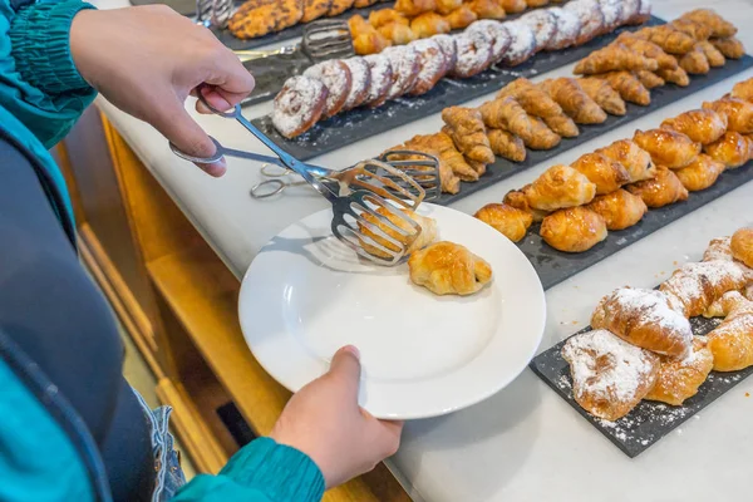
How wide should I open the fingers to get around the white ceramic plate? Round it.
Roughly 25 cm
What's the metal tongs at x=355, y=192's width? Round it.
Roughly 9 cm
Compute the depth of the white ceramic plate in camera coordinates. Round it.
Roughly 91 cm
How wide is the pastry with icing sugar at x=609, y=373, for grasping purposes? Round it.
Roughly 8 cm
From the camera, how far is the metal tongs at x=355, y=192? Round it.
Roughly 96 cm
